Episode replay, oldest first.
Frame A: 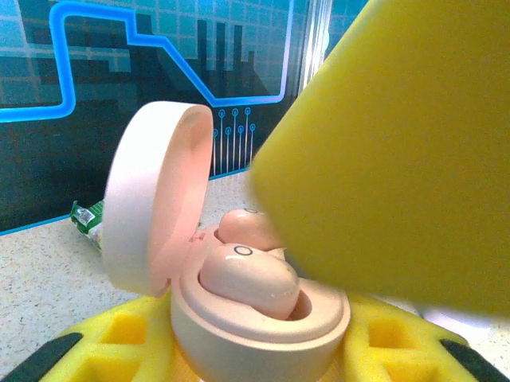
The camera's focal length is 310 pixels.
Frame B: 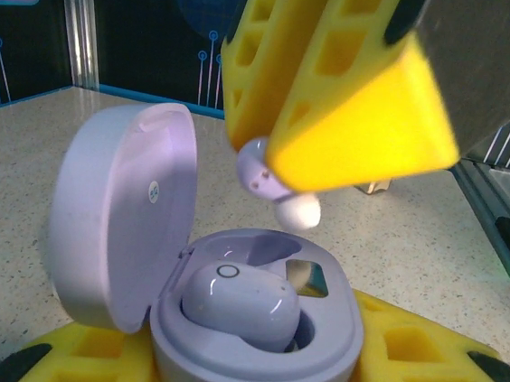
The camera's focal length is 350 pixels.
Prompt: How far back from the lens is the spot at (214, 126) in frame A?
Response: I'd say 65.3 centimeters.

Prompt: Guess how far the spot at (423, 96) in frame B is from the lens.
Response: Roughly 6.2 centimeters from the viewpoint.

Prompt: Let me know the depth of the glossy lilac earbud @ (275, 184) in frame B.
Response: The glossy lilac earbud @ (275, 184) in frame B sits about 8.4 centimeters away.

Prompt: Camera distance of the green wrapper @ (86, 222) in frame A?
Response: I'd say 38.5 centimeters.

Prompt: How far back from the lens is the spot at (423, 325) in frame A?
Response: The spot at (423, 325) in frame A sits about 6.5 centimeters away.

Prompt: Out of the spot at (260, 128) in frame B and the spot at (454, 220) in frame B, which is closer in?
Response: Looks like the spot at (260, 128) in frame B.

